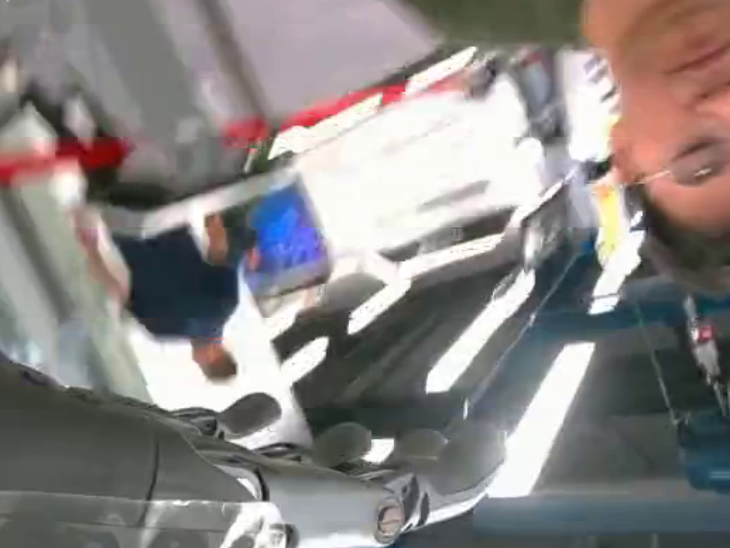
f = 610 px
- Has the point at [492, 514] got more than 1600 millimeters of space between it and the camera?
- yes
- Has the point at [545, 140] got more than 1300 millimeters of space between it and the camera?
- yes
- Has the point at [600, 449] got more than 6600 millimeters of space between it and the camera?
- no
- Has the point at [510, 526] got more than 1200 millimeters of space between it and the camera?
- yes
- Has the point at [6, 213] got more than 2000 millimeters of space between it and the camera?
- yes
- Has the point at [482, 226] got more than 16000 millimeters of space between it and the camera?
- no
